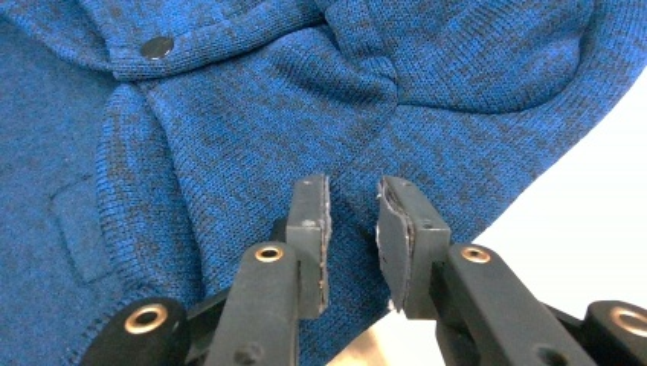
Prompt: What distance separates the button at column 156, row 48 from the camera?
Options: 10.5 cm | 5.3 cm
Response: 10.5 cm

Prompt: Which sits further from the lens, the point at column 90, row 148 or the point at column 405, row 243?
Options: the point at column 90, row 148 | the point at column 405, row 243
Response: the point at column 90, row 148

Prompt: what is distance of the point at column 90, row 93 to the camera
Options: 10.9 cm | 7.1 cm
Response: 10.9 cm

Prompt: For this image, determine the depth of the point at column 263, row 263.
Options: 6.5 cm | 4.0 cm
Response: 6.5 cm

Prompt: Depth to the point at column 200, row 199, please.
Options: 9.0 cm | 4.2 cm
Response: 9.0 cm

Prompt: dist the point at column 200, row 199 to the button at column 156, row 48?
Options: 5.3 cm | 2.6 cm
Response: 5.3 cm

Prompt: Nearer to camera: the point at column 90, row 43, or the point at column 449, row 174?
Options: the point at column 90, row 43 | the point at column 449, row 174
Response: the point at column 449, row 174

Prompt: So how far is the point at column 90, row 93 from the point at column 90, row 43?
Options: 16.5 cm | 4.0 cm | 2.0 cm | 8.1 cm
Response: 2.0 cm

